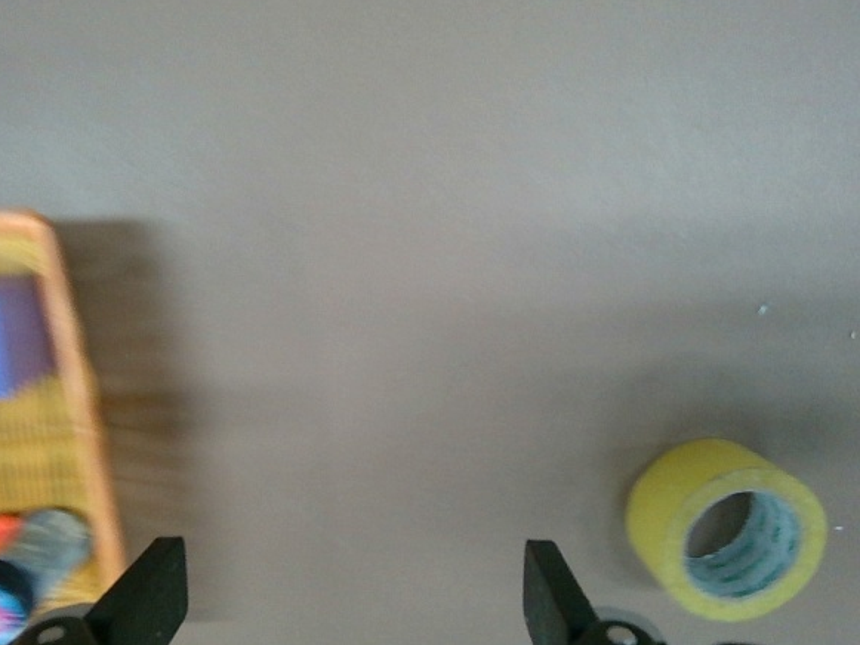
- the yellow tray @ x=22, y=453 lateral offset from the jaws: Left by 23.3 centimetres
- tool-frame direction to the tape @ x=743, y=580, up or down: Down
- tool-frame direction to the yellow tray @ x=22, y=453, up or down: Down
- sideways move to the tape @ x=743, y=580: Right by 24.1 centimetres
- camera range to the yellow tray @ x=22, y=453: 37.6 centimetres
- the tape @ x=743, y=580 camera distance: 37.3 centimetres
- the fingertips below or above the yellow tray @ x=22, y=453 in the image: Below
